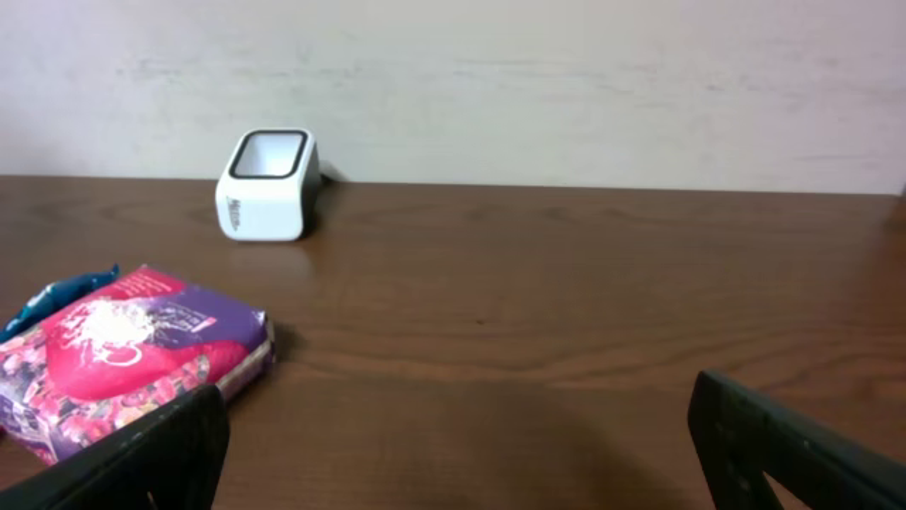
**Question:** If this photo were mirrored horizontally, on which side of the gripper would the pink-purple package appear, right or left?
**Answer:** right

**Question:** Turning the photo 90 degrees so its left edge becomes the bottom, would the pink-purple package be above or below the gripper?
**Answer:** below

